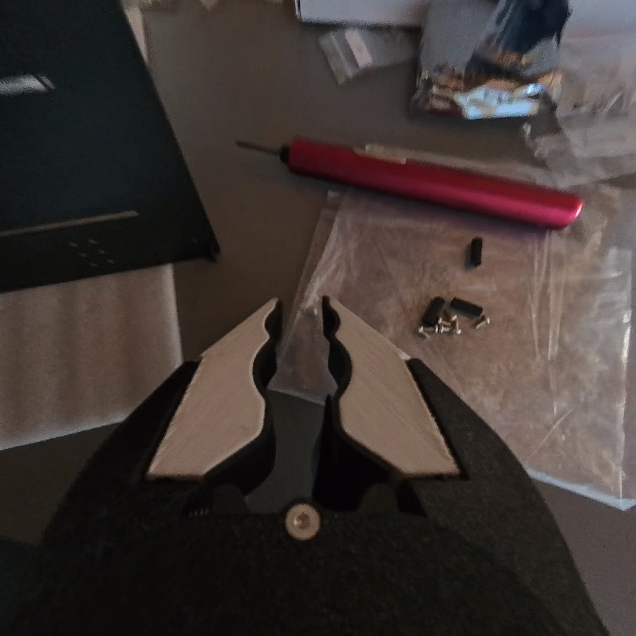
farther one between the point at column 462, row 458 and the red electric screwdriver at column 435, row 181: the red electric screwdriver at column 435, row 181
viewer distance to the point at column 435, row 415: 7.6 cm
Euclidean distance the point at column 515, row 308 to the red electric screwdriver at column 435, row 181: 8.3 cm
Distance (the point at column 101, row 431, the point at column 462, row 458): 17.8 cm
